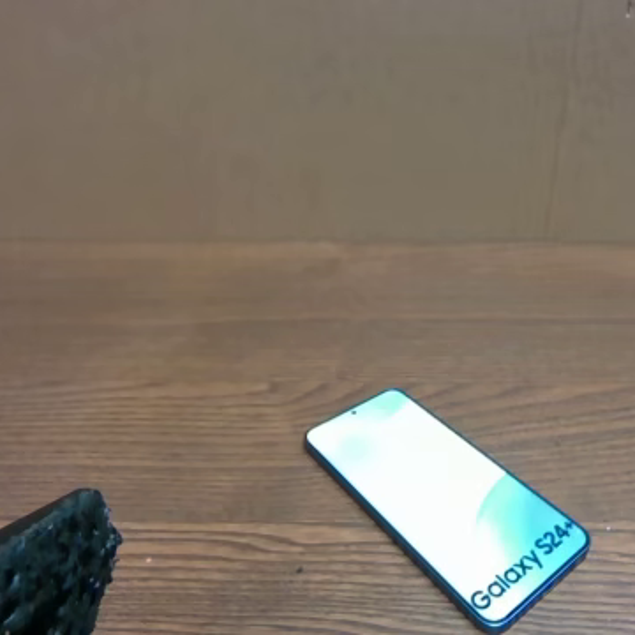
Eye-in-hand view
- Given the gripper's current pointing direction, how far ahead of the fingertips is the phone at pixel 447,503? Tell me briefly.
- Approx. 155 millimetres.
- how much to nudge the hand left or right for the phone at pixel 447,503
Tell me briefly.
- Something like 29 millimetres to the right.
